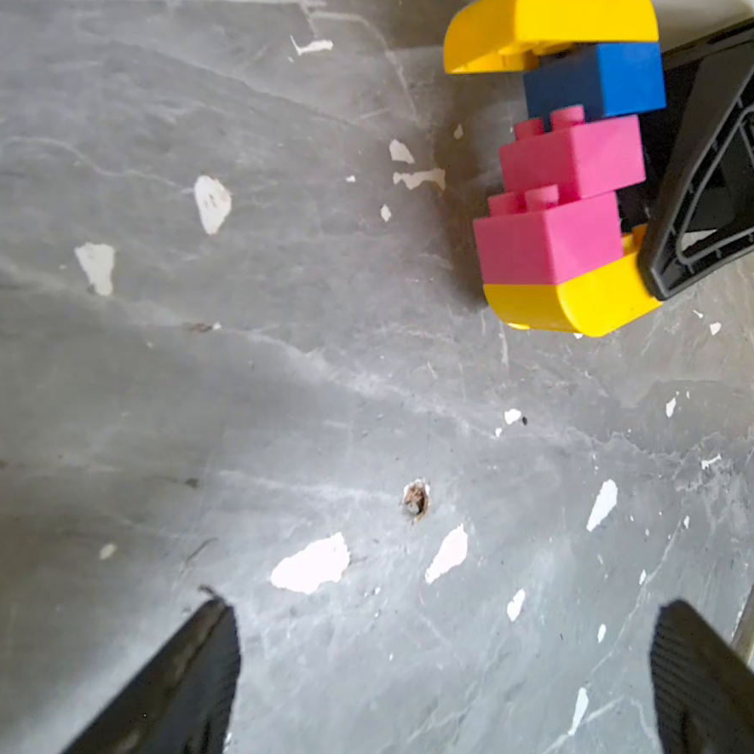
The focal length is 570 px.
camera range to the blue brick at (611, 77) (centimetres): 15.7
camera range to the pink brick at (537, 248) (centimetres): 16.0
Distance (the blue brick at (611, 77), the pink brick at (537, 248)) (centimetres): 4.8
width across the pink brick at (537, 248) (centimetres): 2.0
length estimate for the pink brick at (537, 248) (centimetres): 4.2
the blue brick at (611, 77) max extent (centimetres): 4.0
